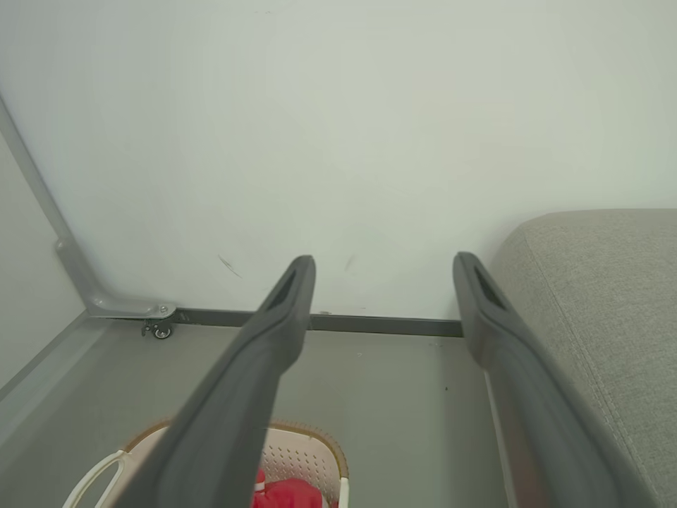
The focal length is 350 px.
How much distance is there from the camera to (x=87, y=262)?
0.80 meters

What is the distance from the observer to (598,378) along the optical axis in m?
0.25

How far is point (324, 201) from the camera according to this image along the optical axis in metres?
0.61

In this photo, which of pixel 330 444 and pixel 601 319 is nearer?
pixel 601 319

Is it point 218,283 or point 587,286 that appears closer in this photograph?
point 587,286

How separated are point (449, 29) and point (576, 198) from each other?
30.2 centimetres

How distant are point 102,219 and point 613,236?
2.827 feet

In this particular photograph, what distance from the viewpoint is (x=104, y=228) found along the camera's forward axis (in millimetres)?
741

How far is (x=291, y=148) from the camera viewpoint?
576mm

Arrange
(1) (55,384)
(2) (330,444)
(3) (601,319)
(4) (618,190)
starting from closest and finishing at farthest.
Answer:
1. (3) (601,319)
2. (2) (330,444)
3. (4) (618,190)
4. (1) (55,384)

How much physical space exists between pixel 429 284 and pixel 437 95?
0.33 meters

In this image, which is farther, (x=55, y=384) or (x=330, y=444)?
(x=55, y=384)

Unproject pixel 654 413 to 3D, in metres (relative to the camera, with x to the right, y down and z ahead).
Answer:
(0.218, 0.109, 0.210)

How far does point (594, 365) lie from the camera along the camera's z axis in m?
0.26

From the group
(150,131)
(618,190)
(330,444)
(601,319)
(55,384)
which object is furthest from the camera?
(55,384)

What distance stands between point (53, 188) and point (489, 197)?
0.82 meters

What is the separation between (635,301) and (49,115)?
2.940 feet

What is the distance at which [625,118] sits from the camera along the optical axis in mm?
437

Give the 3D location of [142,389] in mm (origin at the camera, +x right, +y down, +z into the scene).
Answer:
(-397, 275, 706)

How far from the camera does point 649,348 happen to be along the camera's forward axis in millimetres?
244

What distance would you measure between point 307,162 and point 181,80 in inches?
8.74

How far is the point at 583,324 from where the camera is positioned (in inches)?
11.38

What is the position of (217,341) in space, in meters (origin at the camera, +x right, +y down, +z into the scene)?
(-0.274, 0.200, 0.797)
